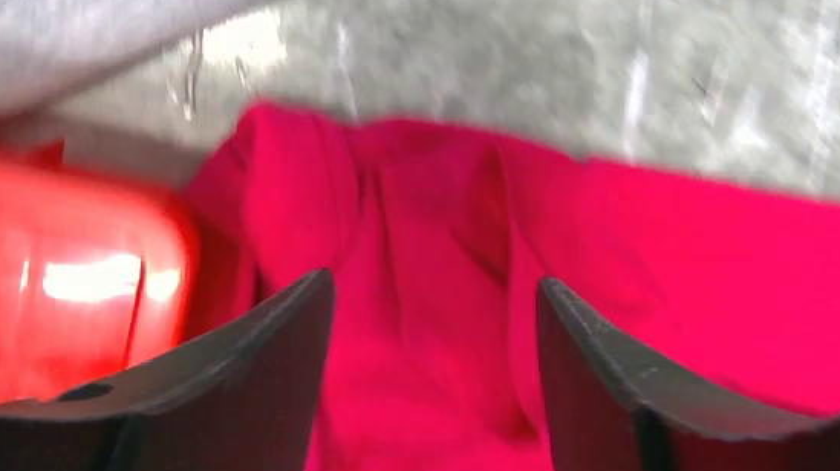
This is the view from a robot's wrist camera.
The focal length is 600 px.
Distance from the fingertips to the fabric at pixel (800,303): 25.9 cm.
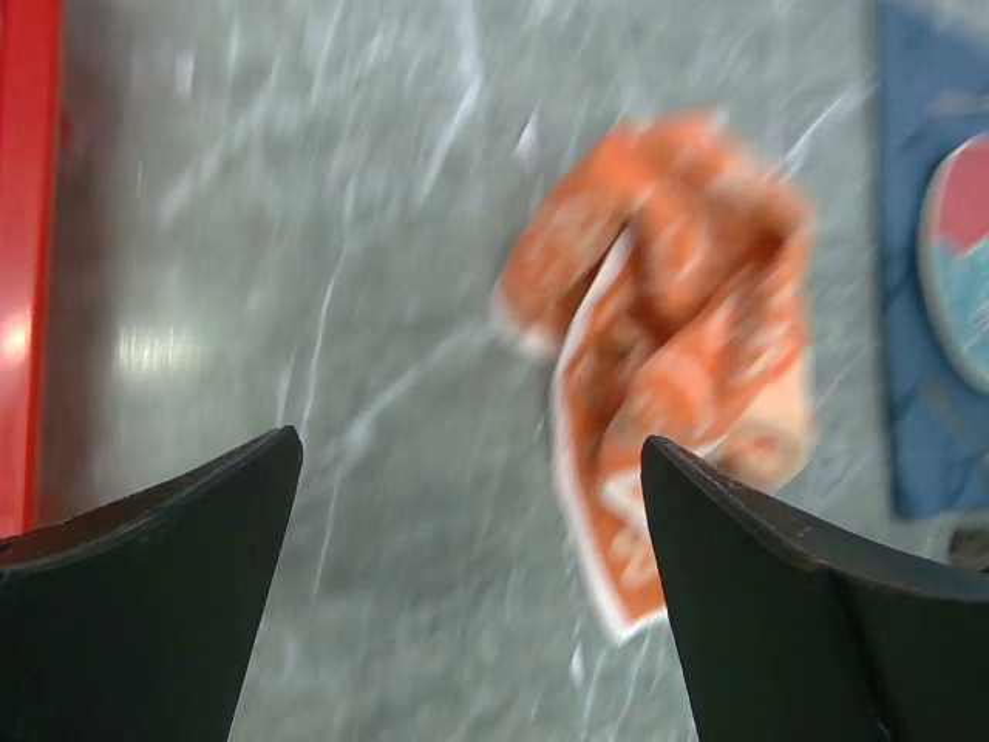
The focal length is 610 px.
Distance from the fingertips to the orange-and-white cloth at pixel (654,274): 16.7 cm.
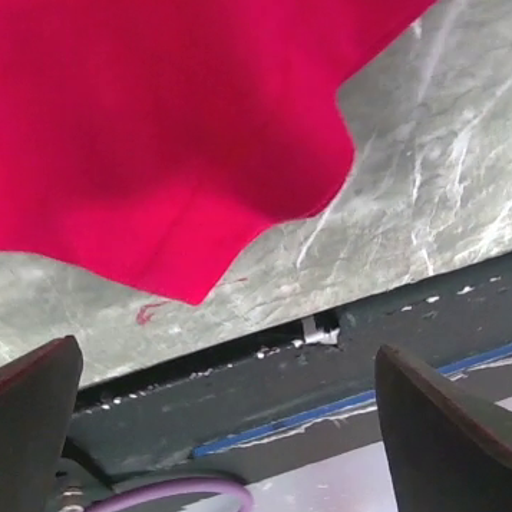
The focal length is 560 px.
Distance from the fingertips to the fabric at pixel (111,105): 6.7 cm.
